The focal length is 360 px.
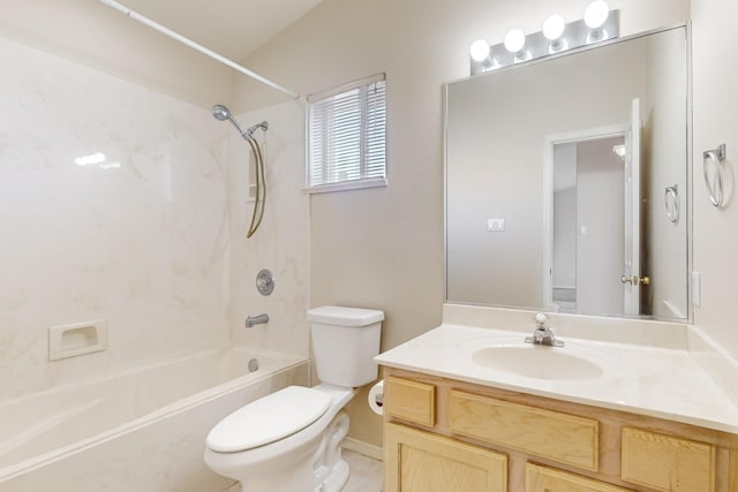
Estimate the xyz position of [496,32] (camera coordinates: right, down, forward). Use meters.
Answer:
(0.55, -0.92, 1.57)

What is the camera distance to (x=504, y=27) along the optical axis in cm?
155

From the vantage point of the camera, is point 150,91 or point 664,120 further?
point 150,91

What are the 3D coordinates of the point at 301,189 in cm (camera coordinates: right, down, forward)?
(-40, -34, 217)

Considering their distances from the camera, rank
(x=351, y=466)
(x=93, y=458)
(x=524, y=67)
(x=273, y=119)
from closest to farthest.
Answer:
1. (x=93, y=458)
2. (x=524, y=67)
3. (x=351, y=466)
4. (x=273, y=119)

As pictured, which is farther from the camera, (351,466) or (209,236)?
(209,236)

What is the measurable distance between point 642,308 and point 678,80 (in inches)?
31.7

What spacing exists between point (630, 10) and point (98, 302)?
8.82ft

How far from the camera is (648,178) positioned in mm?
1322

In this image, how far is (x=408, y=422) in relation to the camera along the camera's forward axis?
114 cm

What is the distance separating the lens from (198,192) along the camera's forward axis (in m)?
2.37

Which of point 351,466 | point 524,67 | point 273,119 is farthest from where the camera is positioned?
point 273,119

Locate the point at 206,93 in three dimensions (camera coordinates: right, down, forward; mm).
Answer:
(-1069, -1005, 2396)

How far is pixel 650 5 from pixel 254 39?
204 cm

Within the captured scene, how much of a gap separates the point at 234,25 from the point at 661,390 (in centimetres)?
259

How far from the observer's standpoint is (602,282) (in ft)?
4.55

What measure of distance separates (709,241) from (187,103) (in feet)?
8.58

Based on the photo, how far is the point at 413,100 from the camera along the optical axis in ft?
5.83

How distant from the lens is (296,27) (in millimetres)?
2166

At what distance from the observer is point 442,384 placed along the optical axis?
108 centimetres

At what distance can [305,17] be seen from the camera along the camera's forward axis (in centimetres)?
213

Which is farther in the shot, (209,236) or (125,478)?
(209,236)

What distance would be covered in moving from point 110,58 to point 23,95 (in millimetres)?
464
